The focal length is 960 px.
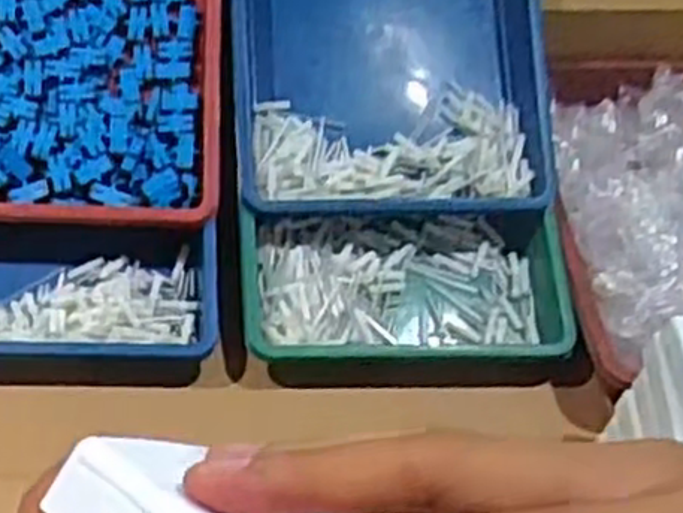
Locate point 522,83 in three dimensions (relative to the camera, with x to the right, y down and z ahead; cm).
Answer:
(13.6, -13.1, 81.5)

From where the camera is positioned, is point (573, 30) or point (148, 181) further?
point (573, 30)

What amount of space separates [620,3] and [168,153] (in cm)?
40.3

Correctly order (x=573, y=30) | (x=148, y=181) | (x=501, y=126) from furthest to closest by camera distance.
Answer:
1. (x=573, y=30)
2. (x=501, y=126)
3. (x=148, y=181)

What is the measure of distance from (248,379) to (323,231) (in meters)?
0.13

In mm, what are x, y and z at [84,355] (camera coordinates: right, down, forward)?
(-183, 69, 667)

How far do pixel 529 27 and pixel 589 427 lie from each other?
32.0cm

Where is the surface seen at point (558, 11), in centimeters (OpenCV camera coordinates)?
(17.4, -19.8, 88.0)

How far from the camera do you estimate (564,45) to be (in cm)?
88.0

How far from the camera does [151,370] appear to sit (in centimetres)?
67.9

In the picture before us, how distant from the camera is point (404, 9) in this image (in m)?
0.83

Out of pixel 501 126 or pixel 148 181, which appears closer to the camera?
pixel 148 181

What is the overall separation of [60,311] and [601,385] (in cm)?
39.4

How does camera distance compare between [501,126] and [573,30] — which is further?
[573,30]

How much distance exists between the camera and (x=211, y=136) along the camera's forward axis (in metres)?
0.73

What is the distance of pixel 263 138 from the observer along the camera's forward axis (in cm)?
76.2

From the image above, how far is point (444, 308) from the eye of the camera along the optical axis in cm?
74.8

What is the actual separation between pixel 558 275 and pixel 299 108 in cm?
23.5

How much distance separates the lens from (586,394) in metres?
0.73

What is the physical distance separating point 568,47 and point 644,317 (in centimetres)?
27.3

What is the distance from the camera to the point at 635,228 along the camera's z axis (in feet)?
2.65

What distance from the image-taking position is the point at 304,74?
80.1 cm

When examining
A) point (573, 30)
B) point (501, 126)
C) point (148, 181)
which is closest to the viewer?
point (148, 181)
